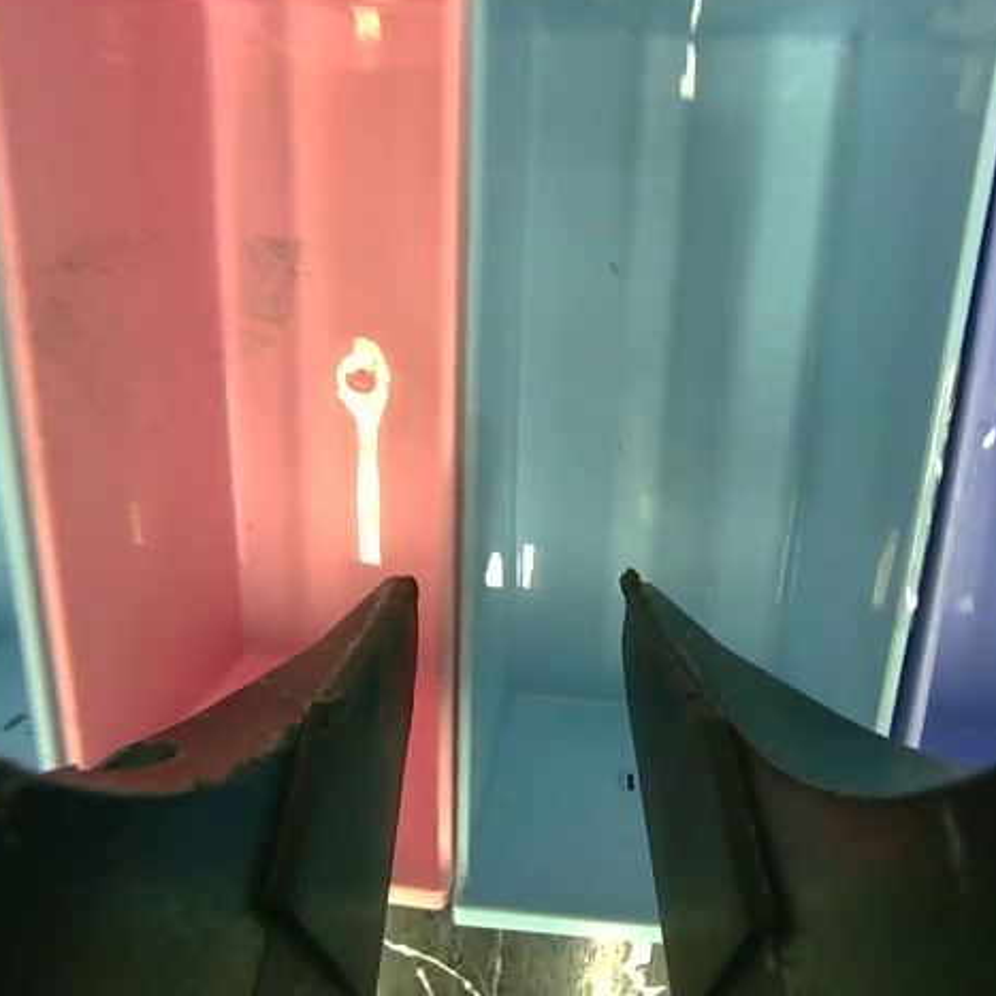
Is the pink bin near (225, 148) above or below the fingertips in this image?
above
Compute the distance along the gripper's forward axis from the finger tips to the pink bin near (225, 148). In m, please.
approx. 0.098 m
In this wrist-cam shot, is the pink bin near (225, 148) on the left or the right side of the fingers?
left
